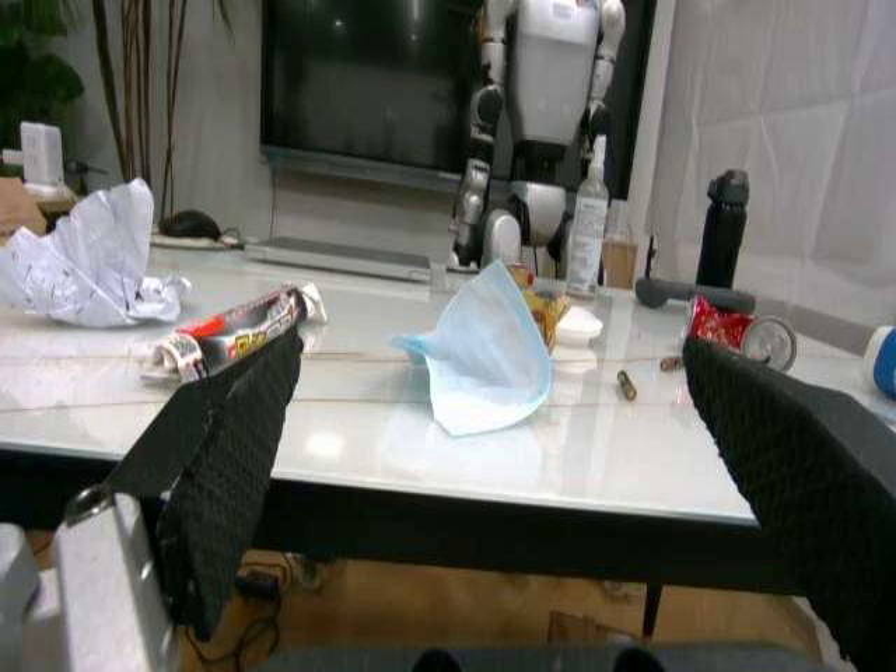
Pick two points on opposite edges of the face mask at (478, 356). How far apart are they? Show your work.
Physical size: about 8.4 cm
Edge pixels: (429, 385), (535, 325)
Size in pixels = sqrt((535 - 429)^2 + (385 - 325)^2) = 122 px
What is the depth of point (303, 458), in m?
0.26
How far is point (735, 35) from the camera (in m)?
1.86
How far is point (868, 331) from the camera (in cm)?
127.1
